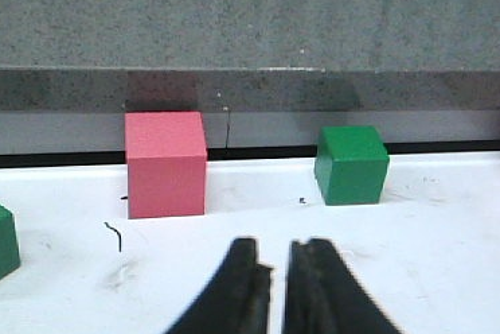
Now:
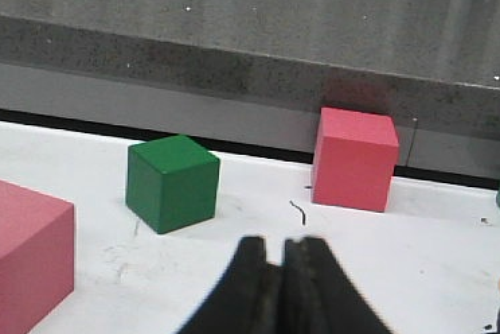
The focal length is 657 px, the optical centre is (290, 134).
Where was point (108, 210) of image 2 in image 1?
out of view
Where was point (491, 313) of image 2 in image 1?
hidden
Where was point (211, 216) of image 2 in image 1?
[17, 265]
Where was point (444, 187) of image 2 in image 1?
[263, 166]
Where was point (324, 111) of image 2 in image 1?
[128, 118]
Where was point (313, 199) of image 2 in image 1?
[130, 215]
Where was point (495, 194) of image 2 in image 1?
[313, 164]
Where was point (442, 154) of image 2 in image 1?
[259, 133]
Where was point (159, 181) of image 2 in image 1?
out of view
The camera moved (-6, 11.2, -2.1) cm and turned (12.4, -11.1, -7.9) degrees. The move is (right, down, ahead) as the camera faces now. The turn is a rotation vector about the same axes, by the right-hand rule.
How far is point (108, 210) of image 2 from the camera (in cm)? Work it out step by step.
Match in image 1: out of view, so can't triangulate
Depth by eye ~ 47.7 cm
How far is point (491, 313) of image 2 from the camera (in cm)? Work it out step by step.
Match in image 1: hidden, so can't triangulate
Depth by eye ~ 43.2 cm
